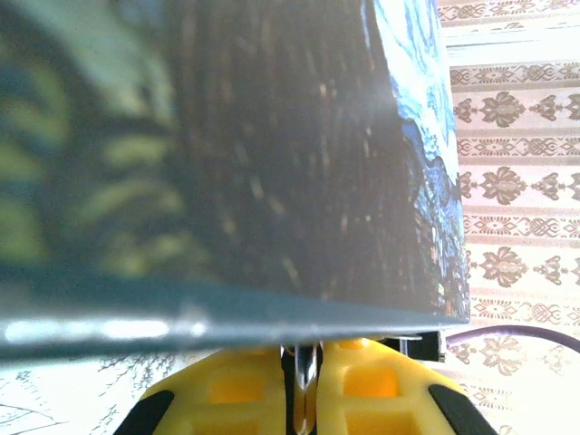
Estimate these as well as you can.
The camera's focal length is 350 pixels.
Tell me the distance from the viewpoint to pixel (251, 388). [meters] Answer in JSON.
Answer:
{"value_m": 0.068}
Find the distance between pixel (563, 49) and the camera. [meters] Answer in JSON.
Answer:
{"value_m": 0.610}
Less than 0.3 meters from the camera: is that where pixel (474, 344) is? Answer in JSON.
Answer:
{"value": false}
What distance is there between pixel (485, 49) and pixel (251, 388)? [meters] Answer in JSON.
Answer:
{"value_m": 0.756}
